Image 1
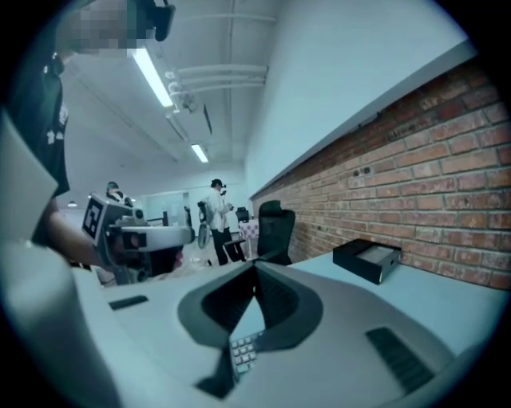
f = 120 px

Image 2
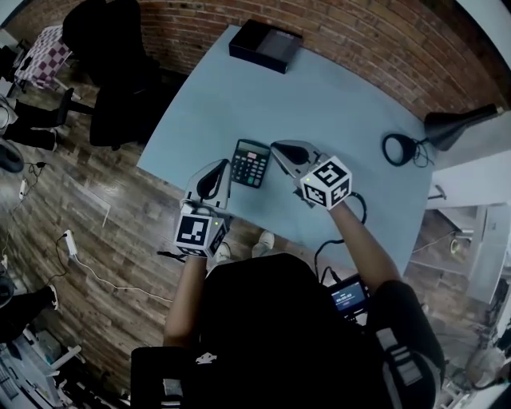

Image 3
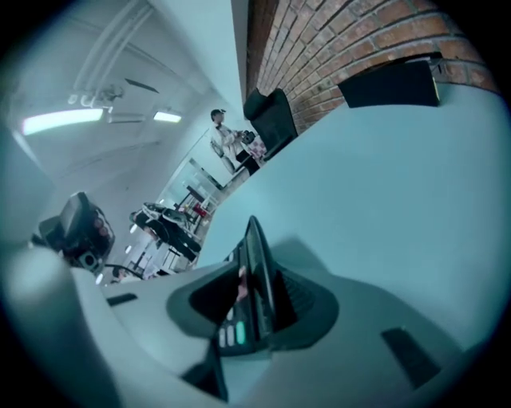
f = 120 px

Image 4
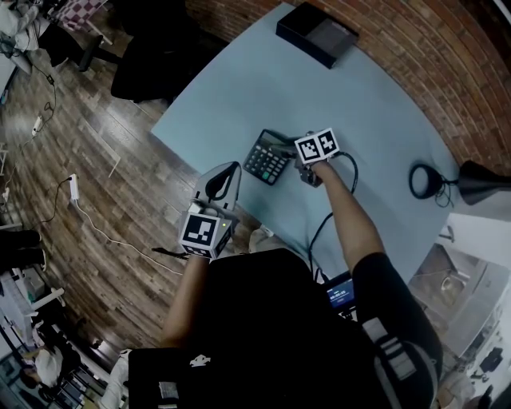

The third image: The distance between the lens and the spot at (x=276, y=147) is 0.59 m.
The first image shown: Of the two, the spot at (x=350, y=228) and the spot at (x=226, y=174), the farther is the spot at (x=226, y=174).
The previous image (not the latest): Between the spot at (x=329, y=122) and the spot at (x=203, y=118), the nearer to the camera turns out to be the spot at (x=329, y=122).
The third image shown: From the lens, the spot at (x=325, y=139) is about 0.24 m away.
